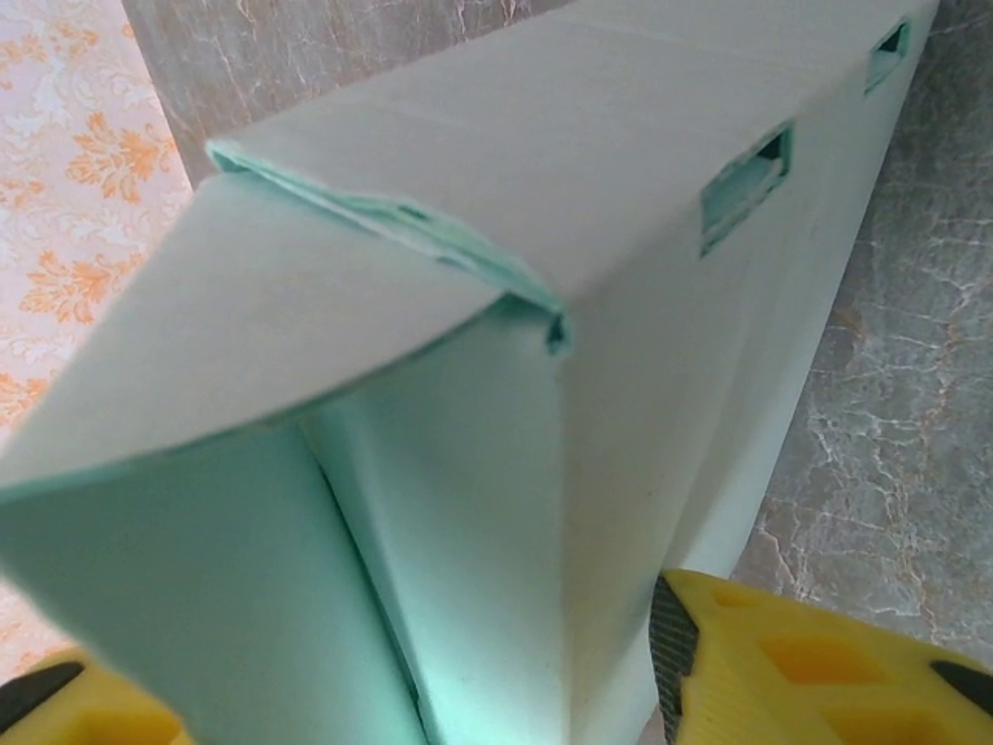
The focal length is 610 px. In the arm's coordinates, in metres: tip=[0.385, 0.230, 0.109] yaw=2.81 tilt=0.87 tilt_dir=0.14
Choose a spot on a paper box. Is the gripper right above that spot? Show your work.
Paper box: at (453, 365)
Going straight down, the gripper lands at: (799, 319)
Error right in the picture ~ 0.004 m
Error up in the picture ~ 0.060 m (measured in the arm's xy plane; from this camera angle, the point appears below the landing spot)
Picture right, in the arm's axes = (cos(yaw), sin(yaw)) = (cos(2.81), sin(2.81)) = (-0.946, 0.326)
Picture up, in the arm's axes = (-sin(yaw), cos(yaw)) = (-0.326, -0.946)
Move = error right * picture right + error up * picture up = 0.004 * (-0.946, 0.326) + 0.060 * (-0.326, -0.946) = (-0.023, -0.055) m
New position = tip + move = (0.385, 0.230) + (-0.023, -0.055) = (0.362, 0.175) m
Distance to move = sqrt((-0.023)**2 + (-0.055)**2) = 0.060 m
Lined up (within 0.02 m)? 0.060 >= 0.02, so no
